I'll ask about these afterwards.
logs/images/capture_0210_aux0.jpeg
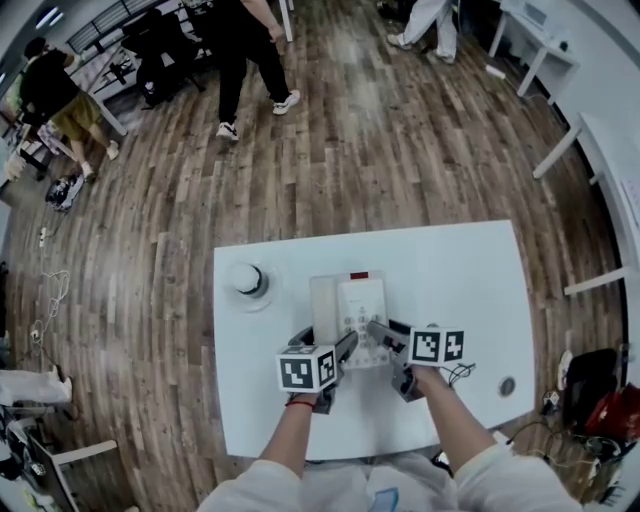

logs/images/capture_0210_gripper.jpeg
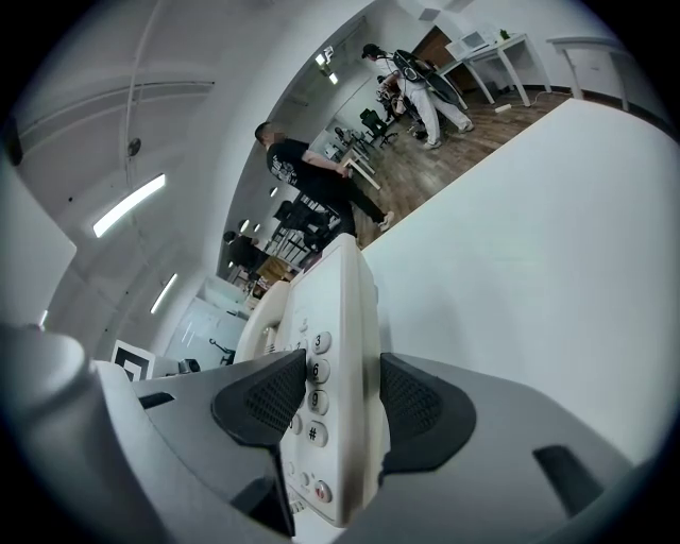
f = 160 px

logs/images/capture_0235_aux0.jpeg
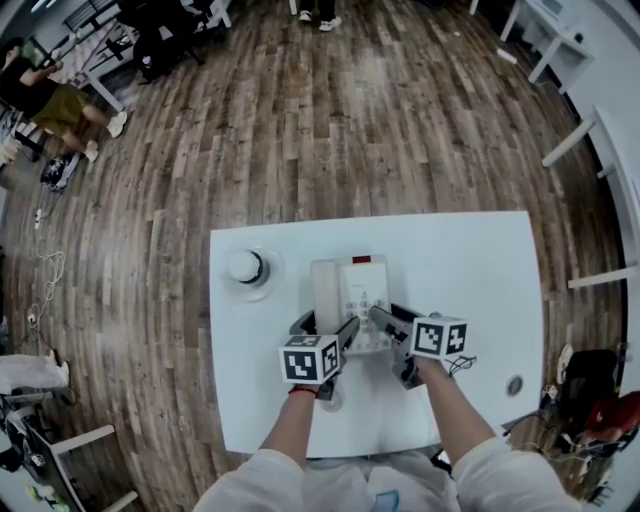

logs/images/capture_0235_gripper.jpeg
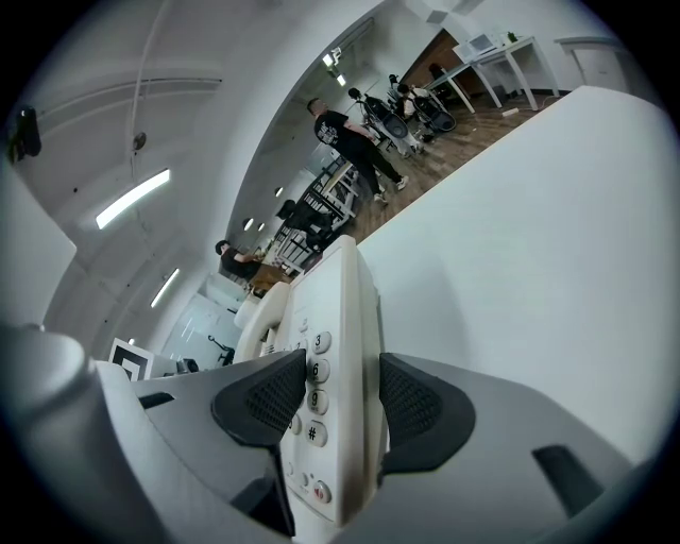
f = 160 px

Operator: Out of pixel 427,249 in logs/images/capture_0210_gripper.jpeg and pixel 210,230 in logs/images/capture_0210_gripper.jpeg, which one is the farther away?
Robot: pixel 210,230 in logs/images/capture_0210_gripper.jpeg
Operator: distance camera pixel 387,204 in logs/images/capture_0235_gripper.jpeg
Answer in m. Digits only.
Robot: 2.01
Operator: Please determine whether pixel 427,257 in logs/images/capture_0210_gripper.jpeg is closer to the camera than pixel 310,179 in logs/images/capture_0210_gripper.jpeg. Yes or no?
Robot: yes
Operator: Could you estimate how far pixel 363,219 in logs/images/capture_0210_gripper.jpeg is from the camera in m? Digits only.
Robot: 2.25
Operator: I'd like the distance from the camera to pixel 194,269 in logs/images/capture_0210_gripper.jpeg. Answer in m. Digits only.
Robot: 3.83
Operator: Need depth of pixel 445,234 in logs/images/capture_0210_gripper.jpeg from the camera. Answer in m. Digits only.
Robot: 0.18
